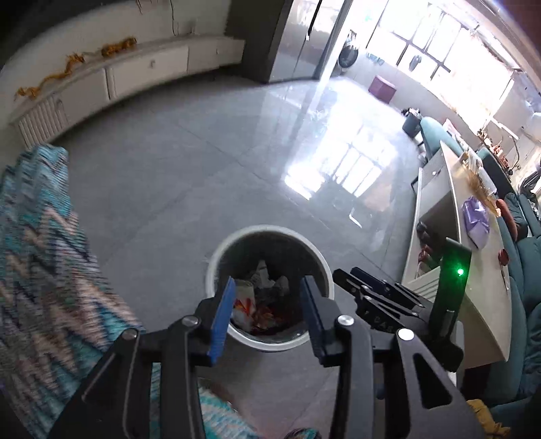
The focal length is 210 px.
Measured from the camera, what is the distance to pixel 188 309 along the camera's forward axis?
53.1cm

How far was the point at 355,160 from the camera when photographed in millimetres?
1145

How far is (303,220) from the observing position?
0.795 metres

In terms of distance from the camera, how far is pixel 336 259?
739mm

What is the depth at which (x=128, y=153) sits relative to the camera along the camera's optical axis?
77.6cm

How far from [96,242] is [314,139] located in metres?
1.220

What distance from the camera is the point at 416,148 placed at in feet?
5.745

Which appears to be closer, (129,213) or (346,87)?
(129,213)

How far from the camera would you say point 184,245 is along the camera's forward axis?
630 mm

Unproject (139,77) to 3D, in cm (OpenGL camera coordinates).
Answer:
(-79.1, 92.8, -84.8)

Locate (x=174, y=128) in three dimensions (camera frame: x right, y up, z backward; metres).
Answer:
(-0.491, 0.524, -0.930)

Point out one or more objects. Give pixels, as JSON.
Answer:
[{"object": "pale table", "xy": [473, 270]}, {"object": "purple bag", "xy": [475, 216]}, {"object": "teal zigzag-patterned fabric", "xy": [40, 253]}]

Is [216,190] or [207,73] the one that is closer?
[216,190]

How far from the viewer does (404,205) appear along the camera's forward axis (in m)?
1.054

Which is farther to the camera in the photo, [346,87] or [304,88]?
[346,87]

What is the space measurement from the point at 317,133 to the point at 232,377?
1.318m

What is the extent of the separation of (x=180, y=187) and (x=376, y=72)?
12.019 ft

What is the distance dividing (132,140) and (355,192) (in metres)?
1.171
